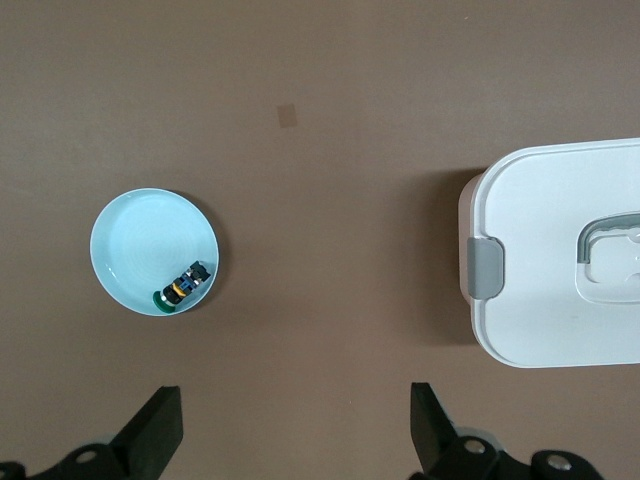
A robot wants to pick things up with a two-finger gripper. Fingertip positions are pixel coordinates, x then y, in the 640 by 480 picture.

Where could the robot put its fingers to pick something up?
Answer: [[167, 276], [185, 315]]

